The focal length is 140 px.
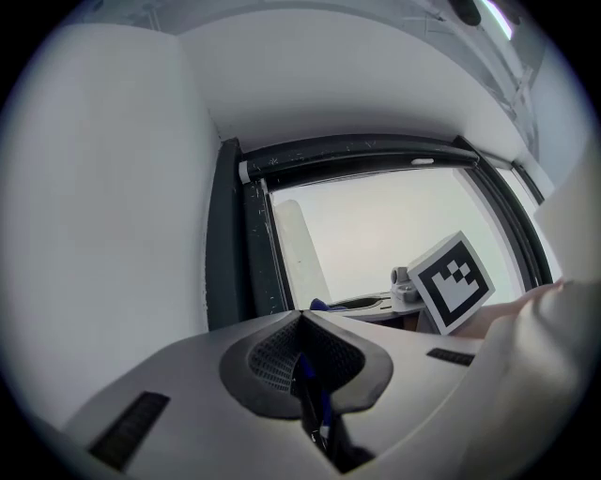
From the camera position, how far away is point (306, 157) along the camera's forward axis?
0.231 metres

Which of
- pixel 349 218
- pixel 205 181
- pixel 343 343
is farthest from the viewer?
pixel 349 218

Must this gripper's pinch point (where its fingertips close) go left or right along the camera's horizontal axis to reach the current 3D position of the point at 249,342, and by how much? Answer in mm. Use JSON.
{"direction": "left", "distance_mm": 34}

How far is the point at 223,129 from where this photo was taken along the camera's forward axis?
24.7 centimetres

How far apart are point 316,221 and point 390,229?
0.554 feet

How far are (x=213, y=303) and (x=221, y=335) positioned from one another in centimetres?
7.3

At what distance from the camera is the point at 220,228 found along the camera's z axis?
16.0 cm

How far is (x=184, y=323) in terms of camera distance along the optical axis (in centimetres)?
8.6

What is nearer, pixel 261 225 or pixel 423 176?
pixel 261 225

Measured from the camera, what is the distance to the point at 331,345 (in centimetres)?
7.1

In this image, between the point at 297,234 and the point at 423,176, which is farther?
the point at 423,176

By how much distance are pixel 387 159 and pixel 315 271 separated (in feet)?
0.935

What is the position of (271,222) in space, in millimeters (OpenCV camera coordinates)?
(-45, -29, 214)

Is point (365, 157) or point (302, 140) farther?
point (302, 140)

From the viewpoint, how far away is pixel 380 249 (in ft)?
0.893

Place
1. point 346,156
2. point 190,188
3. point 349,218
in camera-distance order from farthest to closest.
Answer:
point 349,218, point 346,156, point 190,188

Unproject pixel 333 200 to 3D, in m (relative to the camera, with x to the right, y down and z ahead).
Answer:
(0.078, -0.099, 0.327)

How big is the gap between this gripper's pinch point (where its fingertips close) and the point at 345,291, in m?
0.154

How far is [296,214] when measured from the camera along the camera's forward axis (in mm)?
308

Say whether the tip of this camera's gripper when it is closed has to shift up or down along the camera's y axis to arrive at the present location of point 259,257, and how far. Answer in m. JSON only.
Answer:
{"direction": "up", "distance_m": 0.033}

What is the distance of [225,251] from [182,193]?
0.083 meters

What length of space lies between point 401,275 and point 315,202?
0.237 metres

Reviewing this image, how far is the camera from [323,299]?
23.6 centimetres

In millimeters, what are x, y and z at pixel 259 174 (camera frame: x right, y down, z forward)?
(-73, -117, 230)

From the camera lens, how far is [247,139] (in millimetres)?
286

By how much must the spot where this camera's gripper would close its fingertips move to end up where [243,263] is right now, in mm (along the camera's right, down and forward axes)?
(-77, -26, 52)

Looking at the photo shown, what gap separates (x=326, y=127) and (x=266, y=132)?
0.152m
